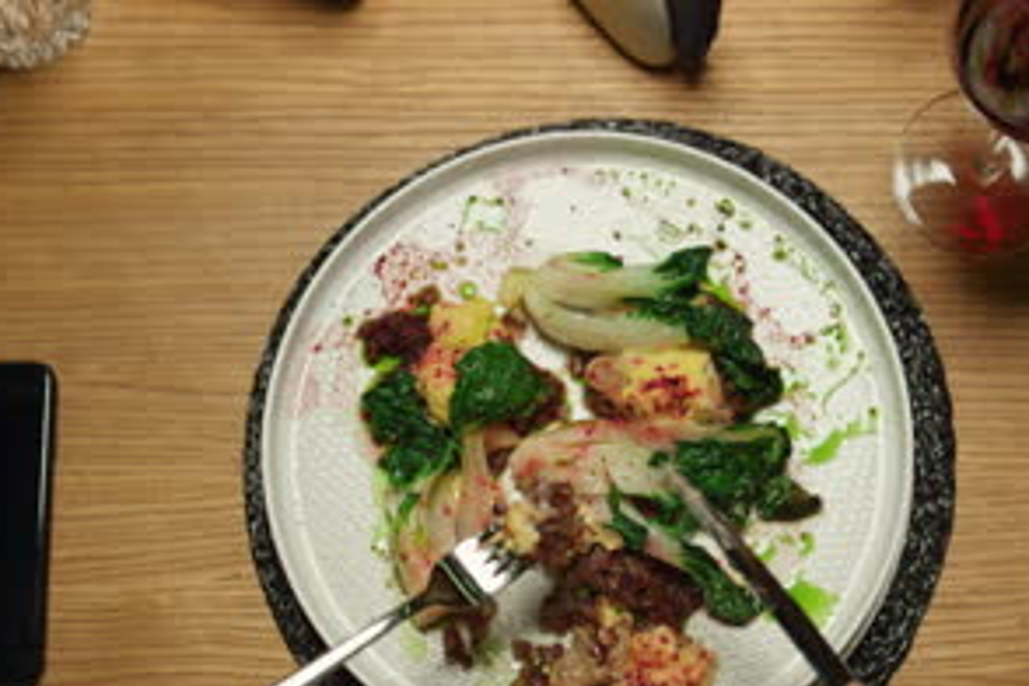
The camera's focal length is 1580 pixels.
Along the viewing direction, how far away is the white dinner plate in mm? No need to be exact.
roughly 733 mm
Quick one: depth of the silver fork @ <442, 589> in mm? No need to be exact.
roughly 668 mm
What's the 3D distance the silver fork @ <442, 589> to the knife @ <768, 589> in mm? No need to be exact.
roughly 138 mm
